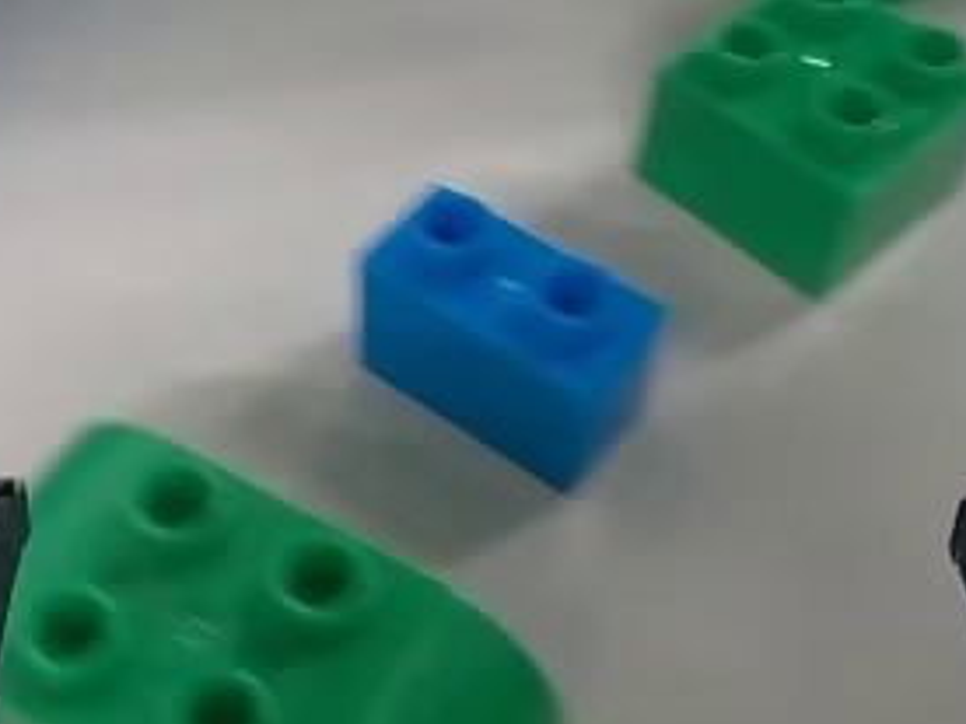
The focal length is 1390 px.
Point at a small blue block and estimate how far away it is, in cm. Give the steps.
Position in the image: (523, 341)
Endpoints: (373, 248), (633, 412)
Apparent size = √((633 - 373)² + (412 - 248)²) = 307 px
True size ≈ 3.5 cm
Depth = focal length × true size / apparent size = 1390 × 3.5 / 307 = 15.8 cm
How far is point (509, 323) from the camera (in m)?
0.151
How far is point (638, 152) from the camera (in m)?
0.189
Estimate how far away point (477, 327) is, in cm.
15.1
